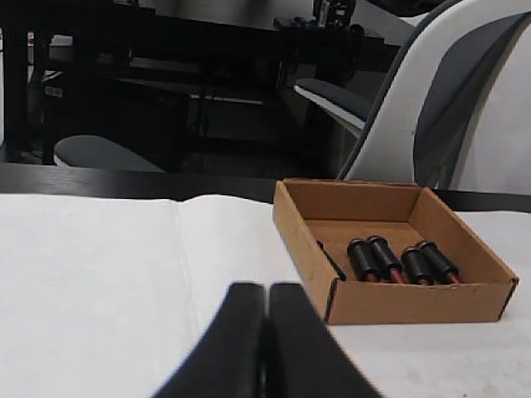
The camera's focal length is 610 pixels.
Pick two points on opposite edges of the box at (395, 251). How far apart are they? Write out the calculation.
Actual size ~ 16.6 cm
Endpoints: (289, 251), (493, 251)
Apparent size = 493 - 289 = 204 px
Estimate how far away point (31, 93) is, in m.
2.02
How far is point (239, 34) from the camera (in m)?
1.28
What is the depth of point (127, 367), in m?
0.37
